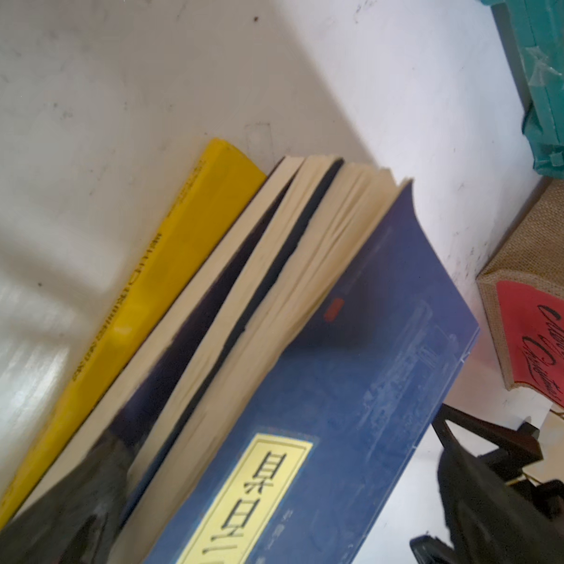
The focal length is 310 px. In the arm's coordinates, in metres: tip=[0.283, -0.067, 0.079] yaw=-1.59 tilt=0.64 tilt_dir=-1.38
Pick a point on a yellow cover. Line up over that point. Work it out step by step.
Yellow cover: at (226, 179)
Going straight down, the gripper lands at: (283, 459)
Error right in the image ≈ 0.011 m, after correcting for the viewing angle (in raw pixels, the point is left of the landing spot)
Error up in the image ≈ 0.073 m
Image right, in the arm's axes = (cos(yaw), sin(yaw)) = (cos(-1.59), sin(-1.59)) = (-0.019, -1.000)
Image up, in the arm's axes = (-sin(yaw), cos(yaw)) = (1.000, -0.019)
Move = error right × image right + error up × image up = 0.011 × (-0.019, -1.000) + 0.073 × (1.000, -0.019) = (0.073, -0.012) m
Target = tip + move = (0.283, -0.067) + (0.073, -0.012) = (0.356, -0.079) m
Distance to move = √(0.073² + (-0.012)²) = 0.074 m
Lined up already (within 0.02 m)? 0.074 ≥ 0.02, so no
